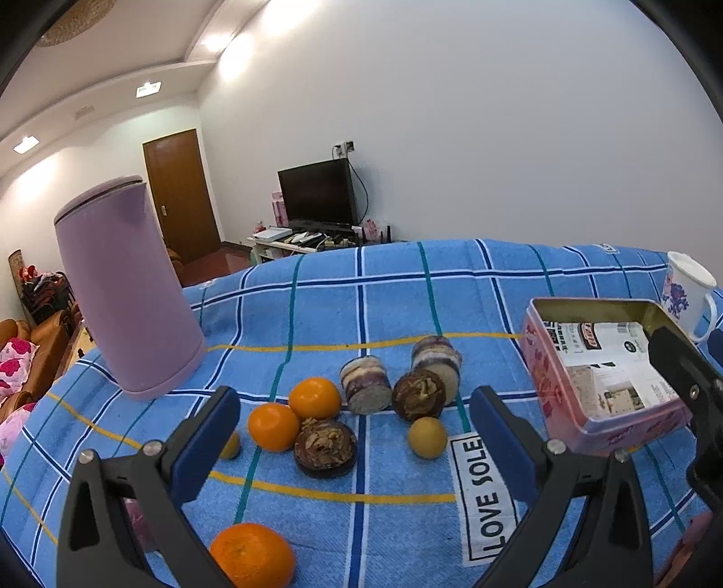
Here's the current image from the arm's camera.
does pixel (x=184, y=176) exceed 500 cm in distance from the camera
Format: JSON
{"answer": false}
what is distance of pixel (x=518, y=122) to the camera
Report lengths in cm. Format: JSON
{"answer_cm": 85.2}
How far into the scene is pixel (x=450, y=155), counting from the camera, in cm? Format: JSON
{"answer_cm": 118.2}
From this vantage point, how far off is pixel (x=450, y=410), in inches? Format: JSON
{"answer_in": 7.7}
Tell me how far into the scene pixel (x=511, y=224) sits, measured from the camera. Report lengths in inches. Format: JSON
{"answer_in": 44.5}
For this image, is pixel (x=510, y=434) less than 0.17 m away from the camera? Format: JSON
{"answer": true}
